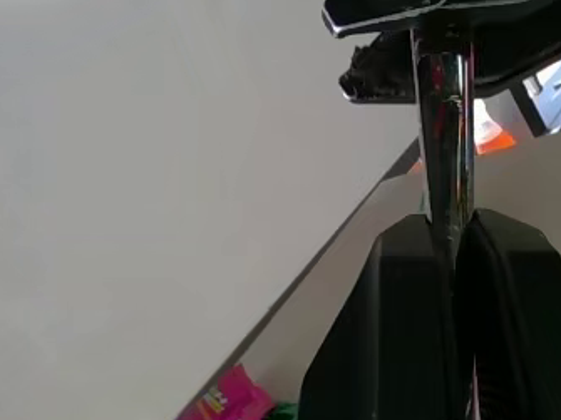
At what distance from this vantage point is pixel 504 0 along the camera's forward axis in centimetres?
8.6

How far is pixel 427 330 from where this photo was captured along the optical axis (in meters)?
0.066

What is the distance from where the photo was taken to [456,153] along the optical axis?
0.305ft

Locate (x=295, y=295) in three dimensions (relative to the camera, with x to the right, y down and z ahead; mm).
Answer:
(19, 95, 747)

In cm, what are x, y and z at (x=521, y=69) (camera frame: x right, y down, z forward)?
(4.8, -2.8, 12.4)

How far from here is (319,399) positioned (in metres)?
0.066

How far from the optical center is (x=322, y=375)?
6.8 centimetres

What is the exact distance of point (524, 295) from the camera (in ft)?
0.222

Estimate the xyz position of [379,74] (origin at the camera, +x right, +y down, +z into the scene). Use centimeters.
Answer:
(1.9, -2.6, 12.2)

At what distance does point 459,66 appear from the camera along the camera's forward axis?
9.0cm

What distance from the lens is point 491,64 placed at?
0.123 m

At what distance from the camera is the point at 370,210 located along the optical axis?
0.802 metres
